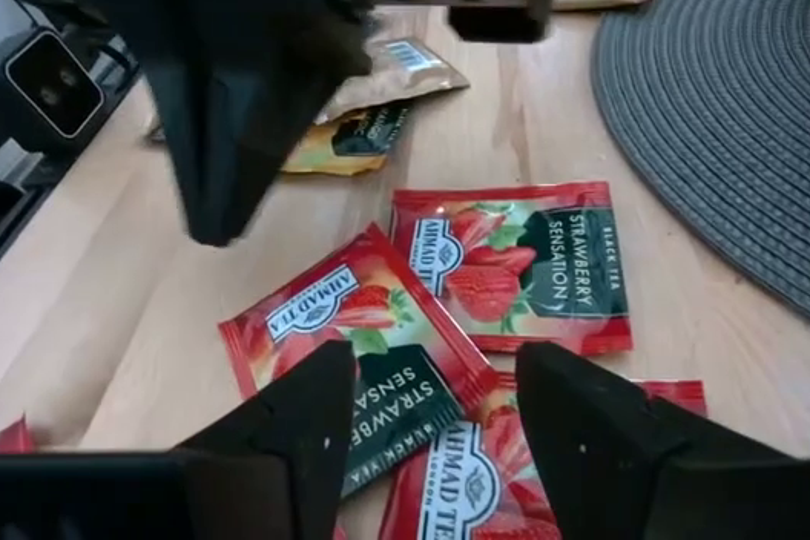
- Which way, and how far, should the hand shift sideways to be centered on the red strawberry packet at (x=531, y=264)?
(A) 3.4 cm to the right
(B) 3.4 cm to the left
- (A)
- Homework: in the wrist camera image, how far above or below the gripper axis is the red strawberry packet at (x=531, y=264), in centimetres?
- 0.1 cm up
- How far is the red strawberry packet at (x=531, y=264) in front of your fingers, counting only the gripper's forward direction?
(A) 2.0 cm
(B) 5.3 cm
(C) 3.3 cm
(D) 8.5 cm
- (B)
